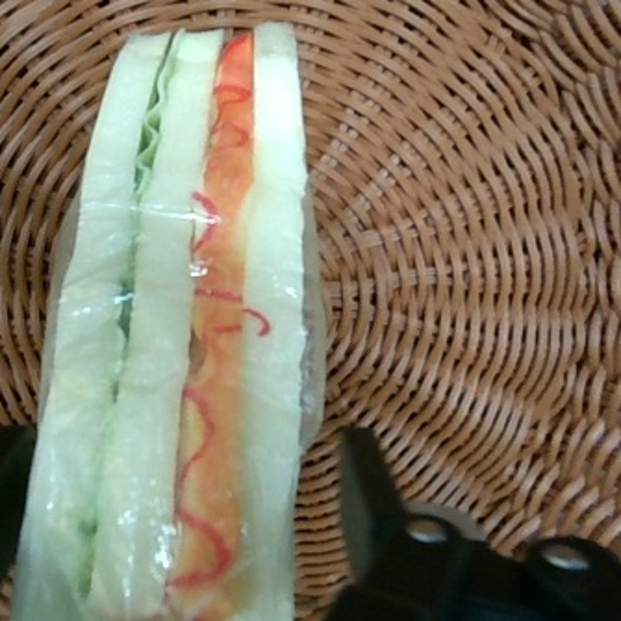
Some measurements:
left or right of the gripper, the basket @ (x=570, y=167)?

right

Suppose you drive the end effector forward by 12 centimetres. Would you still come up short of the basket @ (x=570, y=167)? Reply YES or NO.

NO

